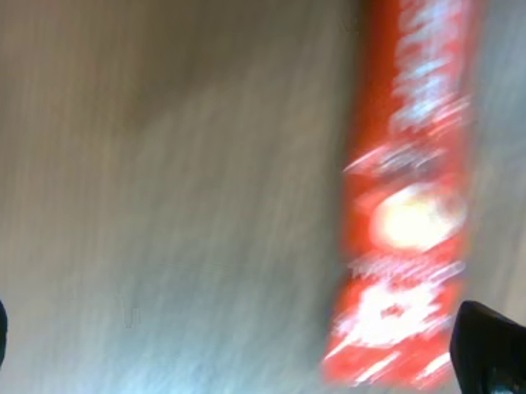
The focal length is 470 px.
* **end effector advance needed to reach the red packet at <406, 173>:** 3.8 centimeters.
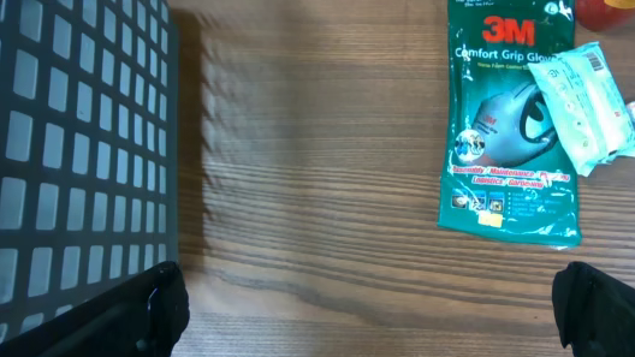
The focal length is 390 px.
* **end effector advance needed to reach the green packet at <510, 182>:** 25.4 centimeters.
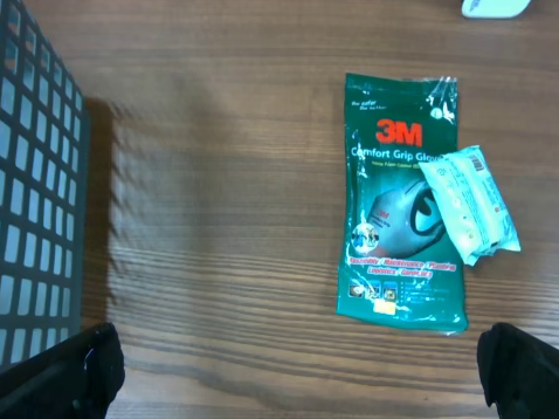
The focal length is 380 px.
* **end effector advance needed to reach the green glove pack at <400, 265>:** 26.3 centimeters.
